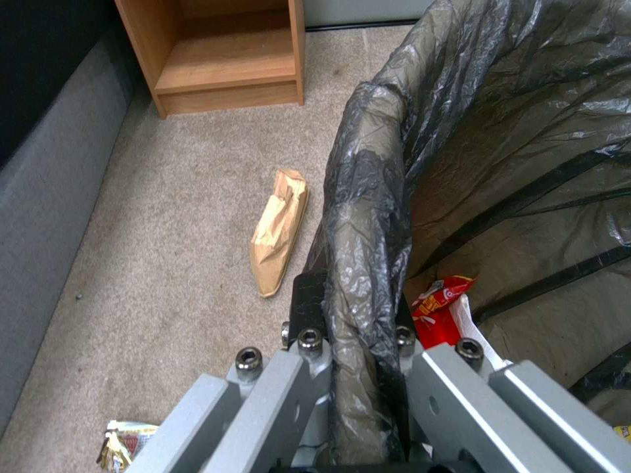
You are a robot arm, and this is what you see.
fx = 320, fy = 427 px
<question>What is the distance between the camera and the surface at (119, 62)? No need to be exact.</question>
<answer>88 cm, roughly.</answer>
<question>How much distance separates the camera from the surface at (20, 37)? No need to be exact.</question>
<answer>54 cm, roughly.</answer>
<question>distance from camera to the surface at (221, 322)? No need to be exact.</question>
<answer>Close to 56 cm.</answer>
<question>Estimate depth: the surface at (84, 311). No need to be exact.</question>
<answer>59 cm or so.</answer>
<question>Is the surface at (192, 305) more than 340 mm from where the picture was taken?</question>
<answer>Yep.</answer>
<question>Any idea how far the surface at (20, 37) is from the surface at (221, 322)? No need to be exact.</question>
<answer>That's roughly 49 cm.</answer>
